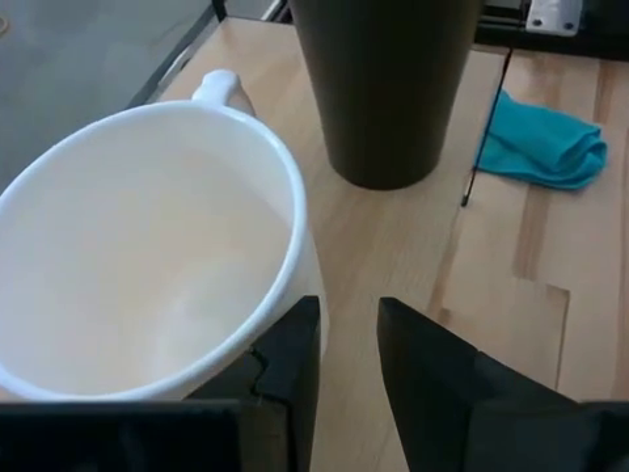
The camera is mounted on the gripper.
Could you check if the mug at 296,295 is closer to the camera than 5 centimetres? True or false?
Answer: False
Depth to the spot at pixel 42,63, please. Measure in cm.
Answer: The depth is 209.7 centimetres.
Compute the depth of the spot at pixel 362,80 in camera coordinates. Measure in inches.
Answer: 6.1 inches or so.
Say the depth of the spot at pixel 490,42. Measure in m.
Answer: The camera is 0.479 metres from the spot at pixel 490,42.
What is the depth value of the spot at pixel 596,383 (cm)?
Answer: Its depth is about 28.6 centimetres.
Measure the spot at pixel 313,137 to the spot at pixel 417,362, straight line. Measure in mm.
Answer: Roughly 179 millimetres in a straight line.
